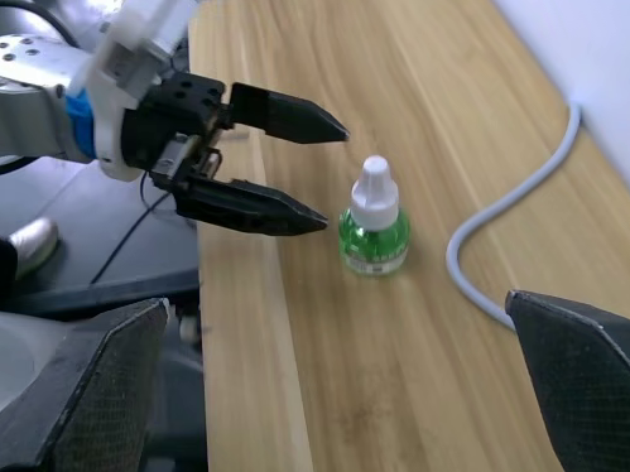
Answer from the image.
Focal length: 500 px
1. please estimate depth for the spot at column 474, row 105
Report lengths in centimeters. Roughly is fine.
42 cm
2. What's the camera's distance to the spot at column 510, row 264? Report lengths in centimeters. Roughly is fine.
33 cm
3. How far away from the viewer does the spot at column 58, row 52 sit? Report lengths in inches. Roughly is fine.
11 in
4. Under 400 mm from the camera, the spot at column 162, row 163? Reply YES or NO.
YES
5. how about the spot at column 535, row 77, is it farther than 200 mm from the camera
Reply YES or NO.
YES
